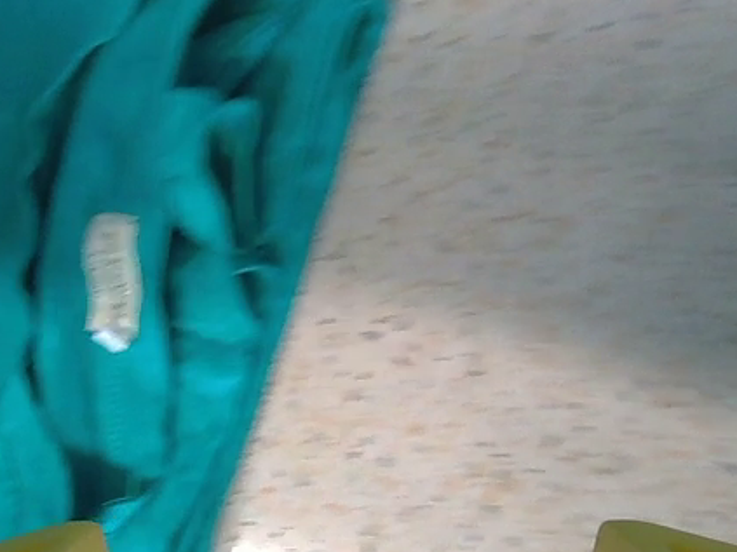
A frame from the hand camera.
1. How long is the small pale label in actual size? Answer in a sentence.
The span of the small pale label along its longest direction is 4.2 centimetres.
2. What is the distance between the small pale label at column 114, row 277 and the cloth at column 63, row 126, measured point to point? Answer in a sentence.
distance from the small pale label at column 114, row 277 to the cloth at column 63, row 126 is roughly 5.6 centimetres
